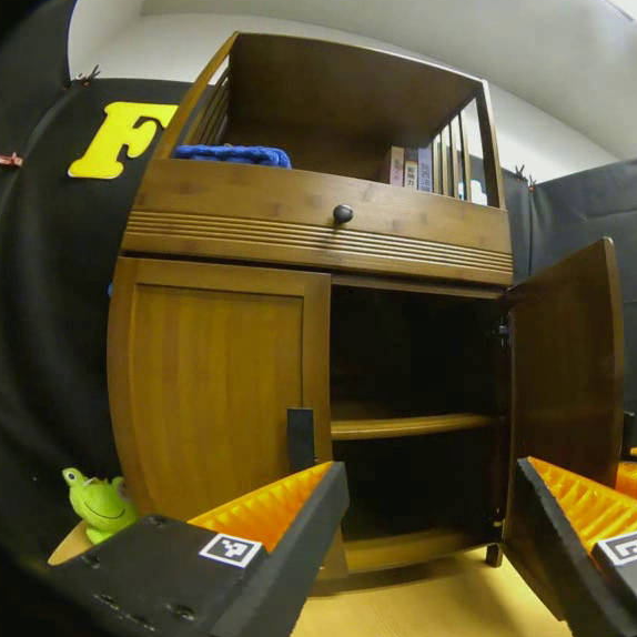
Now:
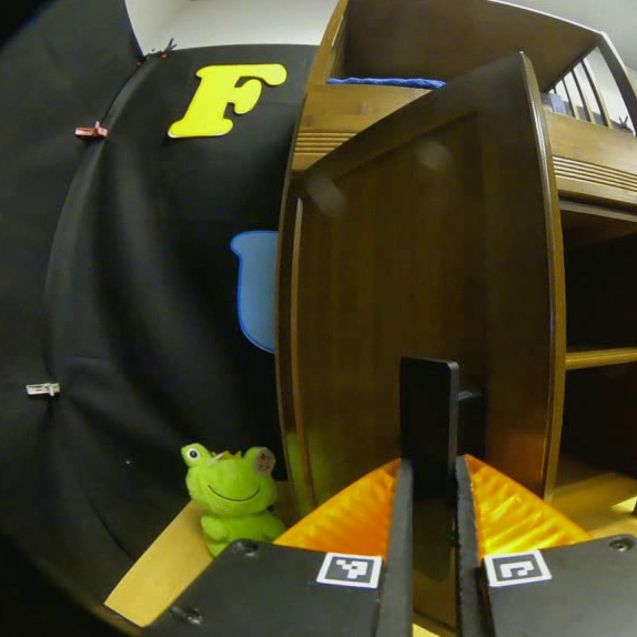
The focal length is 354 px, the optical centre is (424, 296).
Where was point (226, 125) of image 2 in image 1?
[117, 169]
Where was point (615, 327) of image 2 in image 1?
[449, 390]
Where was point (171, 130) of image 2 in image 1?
[71, 169]
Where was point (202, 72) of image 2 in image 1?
[110, 108]
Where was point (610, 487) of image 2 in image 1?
[437, 541]
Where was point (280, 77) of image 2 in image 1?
[176, 119]
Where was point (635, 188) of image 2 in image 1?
[459, 260]
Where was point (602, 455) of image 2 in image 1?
[446, 509]
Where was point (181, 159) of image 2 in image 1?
[75, 199]
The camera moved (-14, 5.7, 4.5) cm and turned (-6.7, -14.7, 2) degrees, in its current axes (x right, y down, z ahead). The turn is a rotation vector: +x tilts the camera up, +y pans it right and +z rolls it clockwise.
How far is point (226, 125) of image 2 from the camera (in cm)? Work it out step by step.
In image 1: (117, 169)
Lens distortion: too large to triangulate
Estimated depth ~ 72.3 cm
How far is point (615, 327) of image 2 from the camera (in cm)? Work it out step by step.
In image 1: (449, 390)
Lens distortion: too large to triangulate
Estimated depth ~ 60.5 cm
